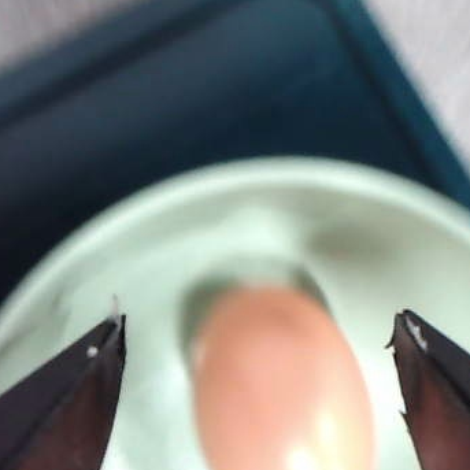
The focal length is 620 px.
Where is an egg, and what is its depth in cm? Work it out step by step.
Pixel: (284, 422)
Opposite edges: (193, 398), (367, 398)
Span in the image = 367 − 193 = 174 px
Actual span ≈ 4.3 cm
Depth = focal length × actual span / span in the image = 620 × 4.3 / 174 = 15.3 cm
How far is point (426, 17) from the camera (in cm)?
20.1
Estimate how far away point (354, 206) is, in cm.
13.7
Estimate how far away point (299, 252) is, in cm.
16.4
